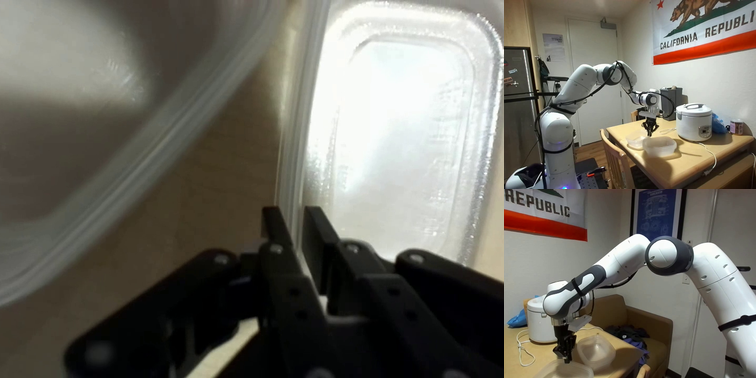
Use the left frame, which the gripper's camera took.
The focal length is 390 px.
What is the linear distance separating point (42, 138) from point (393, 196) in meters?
0.205

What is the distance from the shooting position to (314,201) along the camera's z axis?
23.1 cm

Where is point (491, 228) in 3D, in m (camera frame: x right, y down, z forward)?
(0.147, 0.025, 0.251)

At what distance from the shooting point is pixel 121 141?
0.685ft

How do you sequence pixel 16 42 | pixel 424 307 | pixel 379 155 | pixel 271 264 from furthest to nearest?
1. pixel 379 155
2. pixel 16 42
3. pixel 271 264
4. pixel 424 307

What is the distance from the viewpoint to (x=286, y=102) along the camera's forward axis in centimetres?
22.1

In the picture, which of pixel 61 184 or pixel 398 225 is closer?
pixel 61 184

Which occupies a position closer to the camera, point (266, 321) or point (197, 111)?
point (266, 321)

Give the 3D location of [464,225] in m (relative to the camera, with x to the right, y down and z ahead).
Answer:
(0.130, 0.023, 0.248)

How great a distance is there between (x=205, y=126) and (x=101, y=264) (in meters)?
0.102

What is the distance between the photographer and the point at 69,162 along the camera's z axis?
20.6 centimetres

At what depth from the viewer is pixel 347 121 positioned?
0.227 meters

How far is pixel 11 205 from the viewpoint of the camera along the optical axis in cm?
19.7

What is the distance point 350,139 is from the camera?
22.9 cm

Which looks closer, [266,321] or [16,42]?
[266,321]

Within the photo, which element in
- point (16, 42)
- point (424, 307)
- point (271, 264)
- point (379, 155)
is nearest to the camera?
point (424, 307)

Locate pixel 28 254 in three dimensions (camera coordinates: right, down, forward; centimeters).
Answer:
(-12.0, 3.5, 19.9)

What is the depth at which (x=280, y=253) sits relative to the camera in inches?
4.94

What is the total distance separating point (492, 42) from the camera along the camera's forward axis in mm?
232

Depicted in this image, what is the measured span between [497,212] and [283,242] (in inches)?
7.18

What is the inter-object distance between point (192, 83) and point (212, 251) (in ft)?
0.392

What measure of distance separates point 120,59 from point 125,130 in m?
0.038

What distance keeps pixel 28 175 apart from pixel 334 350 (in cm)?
19.1
